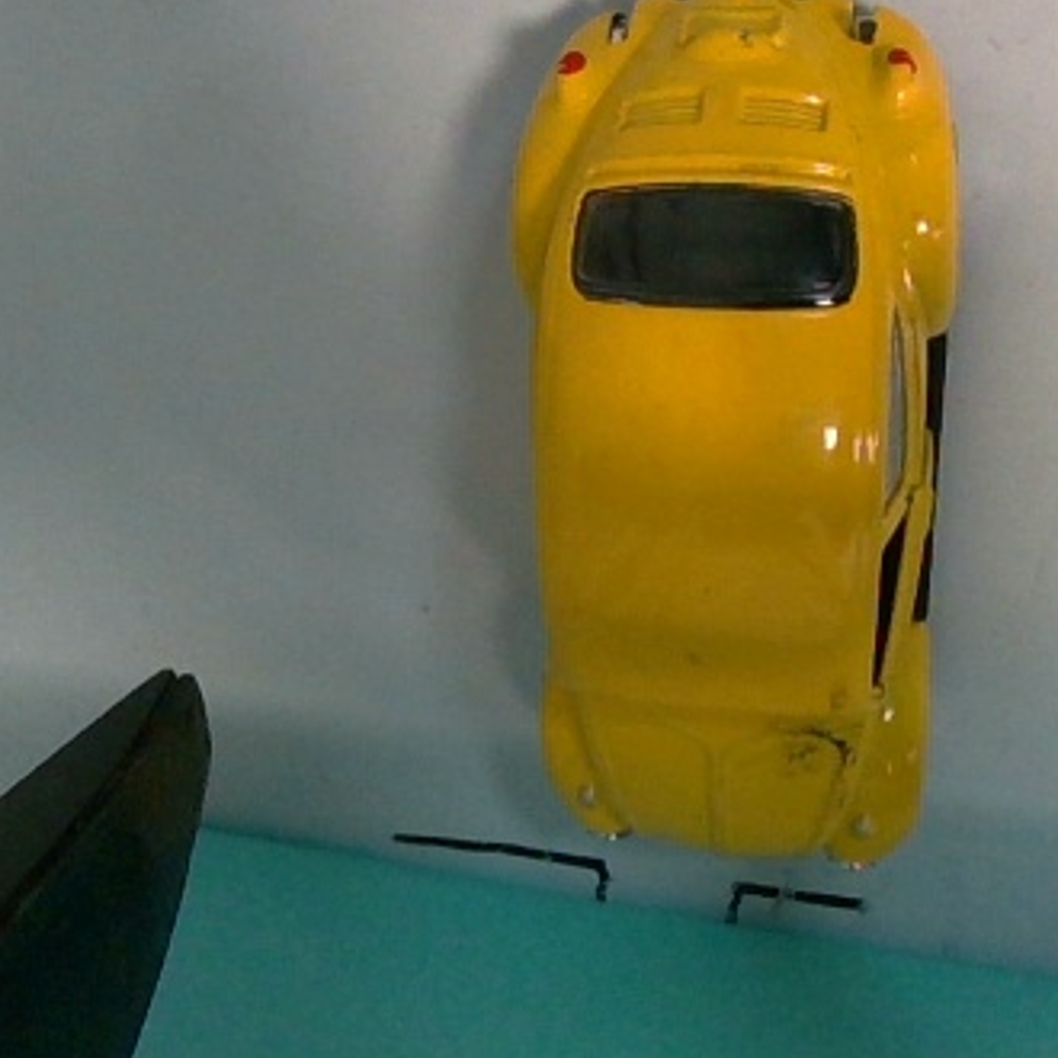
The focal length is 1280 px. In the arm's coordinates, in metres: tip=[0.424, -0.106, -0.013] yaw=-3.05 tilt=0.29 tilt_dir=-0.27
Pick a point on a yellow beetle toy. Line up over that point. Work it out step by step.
Yellow beetle toy: at (745, 431)
Going straight down, the gripper lands at: (731, 579)
Gap right in the image ≈ -0.001 m
Gap up in the image ≈ 0.014 m
Image right, in the arm's axes = (cos(yaw), sin(yaw)) = (cos(-3.05), sin(-3.05)) = (-0.996, -0.091)
Image up, in the arm's axes = (-sin(yaw), cos(yaw)) = (0.091, -0.996)
Move = gap right × image right + gap up × image up = -0.001 × (-0.996, -0.091) + 0.014 × (0.091, -0.996) = (0.002, -0.014) m
Target = tip + move = (0.424, -0.106) + (0.002, -0.014) = (0.426, -0.120) m
Length of the move = √(0.002² + (-0.014)²) = 0.014 m
Already lined up (within 0.02 m)? 0.014 < 0.02, so yes
